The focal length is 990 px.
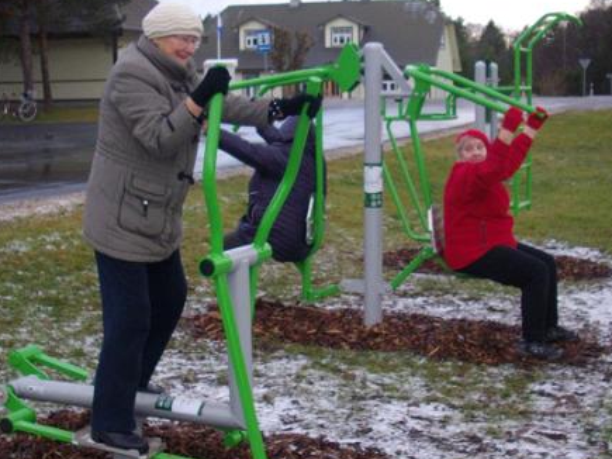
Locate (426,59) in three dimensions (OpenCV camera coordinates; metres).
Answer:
(7.62, -10.68, 62.50)

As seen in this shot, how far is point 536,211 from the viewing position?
11.3m

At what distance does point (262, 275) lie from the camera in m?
7.54

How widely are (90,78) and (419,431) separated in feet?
128

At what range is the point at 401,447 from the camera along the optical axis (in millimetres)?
4041

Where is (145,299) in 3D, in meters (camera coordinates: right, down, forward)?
(-0.57, 0.25, 3.50)

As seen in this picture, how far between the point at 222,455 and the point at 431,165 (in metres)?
12.3

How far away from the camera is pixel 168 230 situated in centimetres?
345

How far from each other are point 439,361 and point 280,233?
3.74 feet

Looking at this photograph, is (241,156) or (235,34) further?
(235,34)

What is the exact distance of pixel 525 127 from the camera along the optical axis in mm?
4812

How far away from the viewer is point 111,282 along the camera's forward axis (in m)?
3.45

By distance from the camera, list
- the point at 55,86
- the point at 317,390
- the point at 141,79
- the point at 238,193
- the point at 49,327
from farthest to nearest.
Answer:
1. the point at 55,86
2. the point at 238,193
3. the point at 49,327
4. the point at 317,390
5. the point at 141,79

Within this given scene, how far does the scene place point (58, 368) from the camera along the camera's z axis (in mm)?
4155

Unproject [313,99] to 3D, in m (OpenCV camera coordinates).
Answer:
(0.03, -0.50, 3.83)

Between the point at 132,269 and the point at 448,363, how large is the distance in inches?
93.1

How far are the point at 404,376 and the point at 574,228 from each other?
562 cm

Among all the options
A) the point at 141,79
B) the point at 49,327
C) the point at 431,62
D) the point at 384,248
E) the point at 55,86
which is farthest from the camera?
the point at 431,62

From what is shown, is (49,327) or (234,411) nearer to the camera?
(234,411)

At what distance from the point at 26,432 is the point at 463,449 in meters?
1.74

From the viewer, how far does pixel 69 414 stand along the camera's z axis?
4279 mm

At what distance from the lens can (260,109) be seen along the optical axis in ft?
12.2
